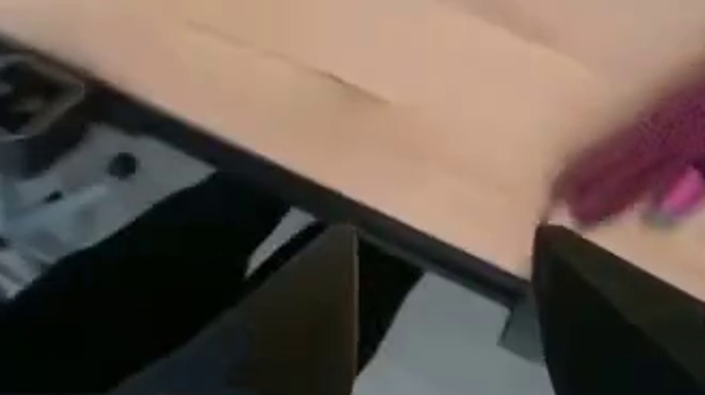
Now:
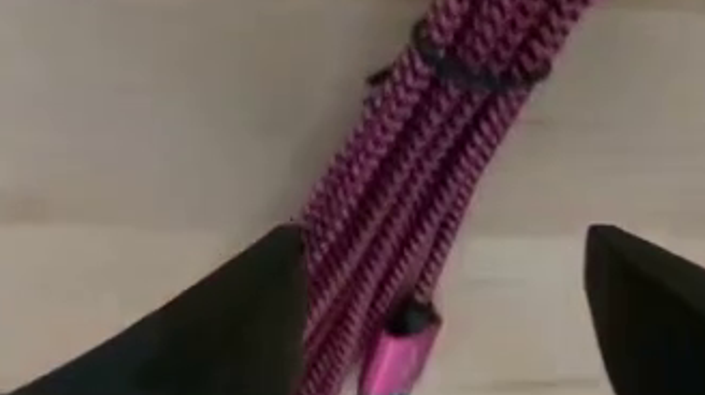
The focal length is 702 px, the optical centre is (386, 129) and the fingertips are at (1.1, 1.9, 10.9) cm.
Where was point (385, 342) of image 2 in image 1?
[687, 177]
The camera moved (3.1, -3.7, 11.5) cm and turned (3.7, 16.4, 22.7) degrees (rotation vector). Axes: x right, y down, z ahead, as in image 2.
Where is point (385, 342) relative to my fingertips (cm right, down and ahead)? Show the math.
In image 1: (687, 177)
Lens distortion: small
Without the rotation = (687, 177) rotated by (-3.7, -16.4, -22.7) degrees = (479, 143)
Parallax in y = 143 − 342 = -199 px
Pixels from centre = 143 − 129 = 14 px
Depth = (focal length × move down − pixels from centre × move ahead) / parallax = (702 × (-3.7) − 14 × 11.5) / (-199) = (-2597.4 − 161) / (-199) = -2758.4 / (-199) = 13.9 cm
Right of the camera = (x − centre x) × depth / focal length = (385 − 386) × 13.9 / 702 = 0.0 cm
Down from the camera = (y − centre y) × depth / focal length = (342 − 129) × 13.9 / 702 = 4.2 cm
Offset = (right, down, depth) − fingertips = (0.0, 4.2, 13.9) − (1.1, 1.9, 10.9) = (-1.1, 2.3, 3.0) cm
Between the fingers? no
